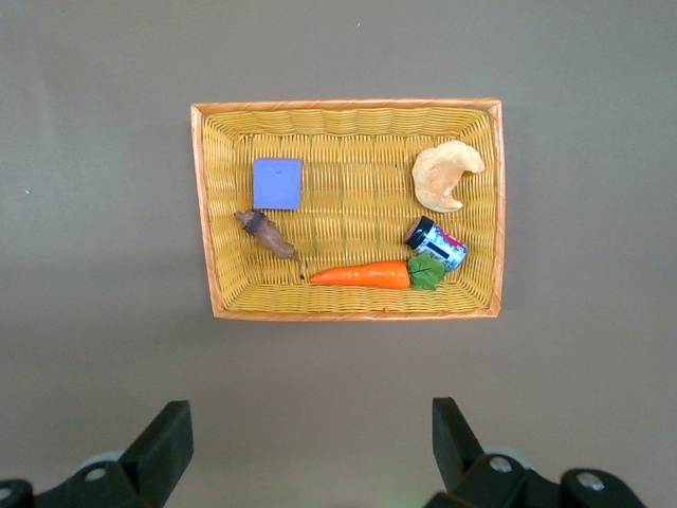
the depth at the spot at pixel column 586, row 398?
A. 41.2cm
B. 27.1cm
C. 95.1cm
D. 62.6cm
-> D
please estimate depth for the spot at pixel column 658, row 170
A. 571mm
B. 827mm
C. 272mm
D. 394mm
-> A
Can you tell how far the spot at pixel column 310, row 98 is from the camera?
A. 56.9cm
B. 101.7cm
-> A
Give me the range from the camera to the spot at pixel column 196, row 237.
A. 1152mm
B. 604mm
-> B
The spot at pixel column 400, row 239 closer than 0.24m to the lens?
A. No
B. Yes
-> A
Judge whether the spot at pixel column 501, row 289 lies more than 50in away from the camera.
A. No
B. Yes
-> A
